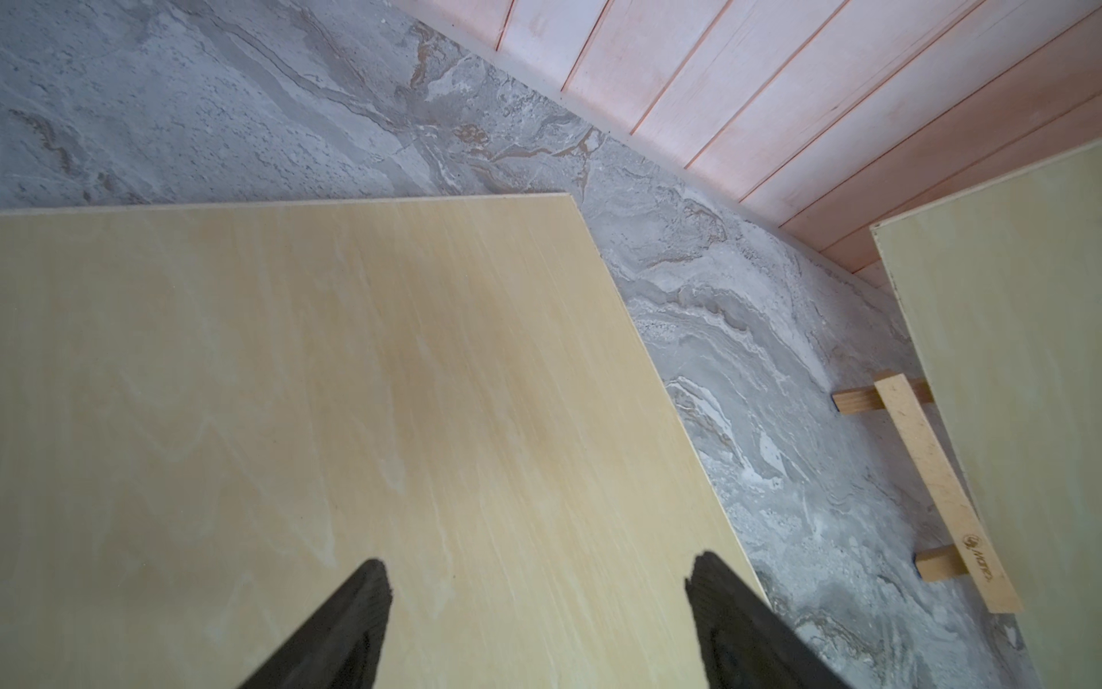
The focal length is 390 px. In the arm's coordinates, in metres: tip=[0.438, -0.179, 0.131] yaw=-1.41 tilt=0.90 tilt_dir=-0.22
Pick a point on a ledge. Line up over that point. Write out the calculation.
Ledge: pixel (936, 489)
Where the gripper would land: (459, 542)
Error right in the picture ≈ 0.378 m
Error up in the picture ≈ 0.023 m
Picture right, in the arm's axes = (cos(yaw), sin(yaw)) = (cos(-1.41), sin(-1.41)) = (0.160, -0.987)
Picture up, in the arm's axes = (-sin(yaw), cos(yaw)) = (0.987, 0.160)
Move = error right × picture right + error up × picture up = 0.378 × (0.160, -0.987) + 0.023 × (0.987, 0.160) = (0.083, -0.369) m
Goal = tip + move = (0.438, -0.179) + (0.083, -0.369) = (0.521, -0.548) m
Length of the move = √(0.083² + (-0.369)²) = 0.378 m
Lined up before the move (within 0.02 m)? 0.378 ≥ 0.02, so no
